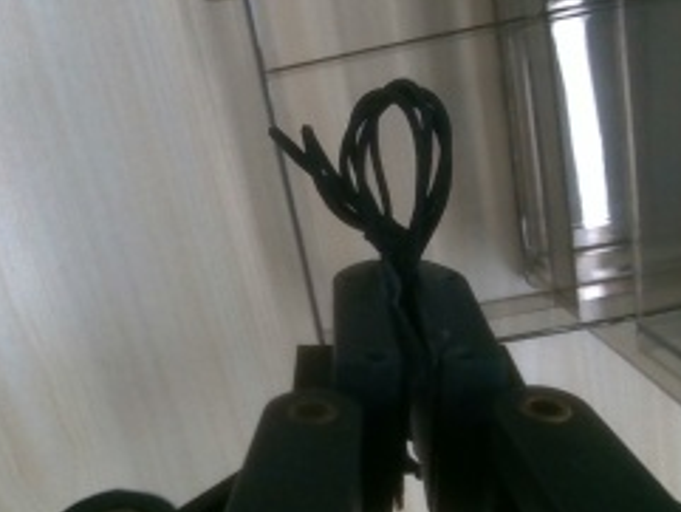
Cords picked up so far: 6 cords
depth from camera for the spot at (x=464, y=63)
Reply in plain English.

In camera coordinates, the spot at (x=464, y=63) has a depth of 19.2 cm.

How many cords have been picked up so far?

6 cords

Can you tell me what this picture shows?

A looped cord sits between the dark jaws of a gripper, with a pale wood-grain surface and a clear, see-through structure behind it.

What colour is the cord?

Black

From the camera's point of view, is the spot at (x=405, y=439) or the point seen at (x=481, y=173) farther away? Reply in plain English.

Seen from the camera, of the point seen at (x=481, y=173) and the spot at (x=405, y=439) the further one is the point seen at (x=481, y=173).

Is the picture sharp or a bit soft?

A bit soft and grainy

